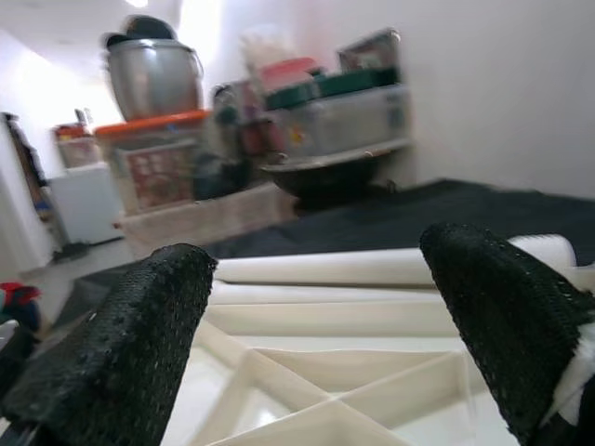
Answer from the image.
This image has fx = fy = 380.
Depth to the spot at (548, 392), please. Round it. 6cm.
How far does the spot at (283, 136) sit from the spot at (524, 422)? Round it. 104cm.
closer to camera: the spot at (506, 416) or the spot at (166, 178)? The spot at (506, 416).
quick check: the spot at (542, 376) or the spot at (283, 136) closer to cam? The spot at (542, 376).
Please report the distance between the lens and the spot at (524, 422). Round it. 7cm.
